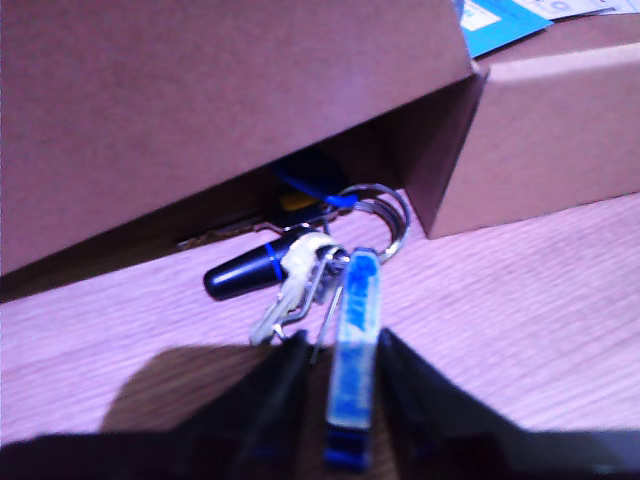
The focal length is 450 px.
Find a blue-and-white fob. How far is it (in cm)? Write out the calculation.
Position in the image: (350, 412)
Opposite edges: (334, 357), (374, 360)
Size in the image = √((374 − 334)² + (360 − 357)²) = 40 px
Real size ≈ 1.1 cm
Depth = focal length × real size ÷ size in the image = 450 × 1.1 ÷ 40 = 12.4 cm
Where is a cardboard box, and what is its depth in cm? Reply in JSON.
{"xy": [550, 145], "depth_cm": 13.5}
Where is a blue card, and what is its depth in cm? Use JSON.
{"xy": [492, 24], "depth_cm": 23.2}
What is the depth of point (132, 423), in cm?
12.6
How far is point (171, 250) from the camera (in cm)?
15.7
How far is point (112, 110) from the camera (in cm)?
9.2
